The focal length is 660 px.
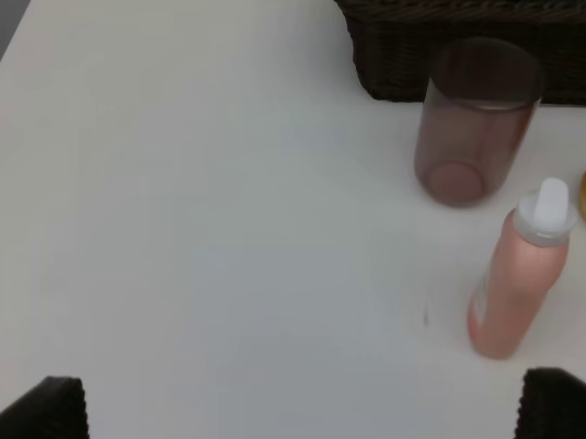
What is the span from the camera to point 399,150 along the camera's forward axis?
19.81 inches

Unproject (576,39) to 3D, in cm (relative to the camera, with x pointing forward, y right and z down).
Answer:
(46.4, 19.3, -12.2)

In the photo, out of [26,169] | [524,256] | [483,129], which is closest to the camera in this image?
[524,256]

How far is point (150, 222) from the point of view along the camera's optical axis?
0.464 m

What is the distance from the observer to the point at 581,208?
1.540 ft

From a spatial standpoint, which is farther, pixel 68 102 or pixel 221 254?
pixel 68 102

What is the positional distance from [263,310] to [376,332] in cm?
7.2

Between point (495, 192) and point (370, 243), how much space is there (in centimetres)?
9.5

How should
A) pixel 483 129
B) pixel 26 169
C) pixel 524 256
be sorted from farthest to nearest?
pixel 26 169 > pixel 483 129 > pixel 524 256

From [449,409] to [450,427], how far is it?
0.010 metres

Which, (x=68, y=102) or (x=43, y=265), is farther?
(x=68, y=102)

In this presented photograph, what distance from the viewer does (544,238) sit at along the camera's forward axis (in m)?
0.326

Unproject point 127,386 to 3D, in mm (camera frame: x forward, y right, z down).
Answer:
(393, -98, 99)

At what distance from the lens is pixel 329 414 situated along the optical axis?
38.3 centimetres

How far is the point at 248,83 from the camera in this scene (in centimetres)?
54.6

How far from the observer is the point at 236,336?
16.24 inches

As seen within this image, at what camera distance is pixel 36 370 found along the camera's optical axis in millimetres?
399

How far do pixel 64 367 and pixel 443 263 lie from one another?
0.249 m

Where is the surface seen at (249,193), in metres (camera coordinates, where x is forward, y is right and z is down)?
(0.479, -0.032, -0.019)

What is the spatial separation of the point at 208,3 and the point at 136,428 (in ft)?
1.284

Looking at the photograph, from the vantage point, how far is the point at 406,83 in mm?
517

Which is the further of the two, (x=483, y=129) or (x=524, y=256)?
(x=483, y=129)

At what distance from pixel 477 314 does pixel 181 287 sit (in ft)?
0.607
